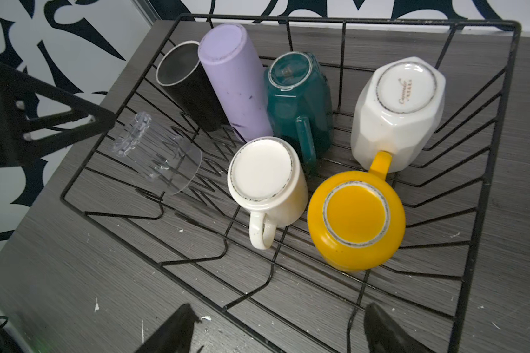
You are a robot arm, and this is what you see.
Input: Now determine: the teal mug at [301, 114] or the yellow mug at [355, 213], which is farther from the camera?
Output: Of the two, the teal mug at [301, 114] and the yellow mug at [355, 213], the farther is the teal mug.
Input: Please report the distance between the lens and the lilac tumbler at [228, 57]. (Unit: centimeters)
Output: The range from the camera to the lilac tumbler at [228, 57] is 22.9 cm.
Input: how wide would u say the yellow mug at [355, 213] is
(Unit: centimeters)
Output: The breadth of the yellow mug at [355, 213] is about 7.7 cm.
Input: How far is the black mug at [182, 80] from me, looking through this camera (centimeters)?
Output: From the lens, the black mug at [182, 80] is about 28.5 cm away.
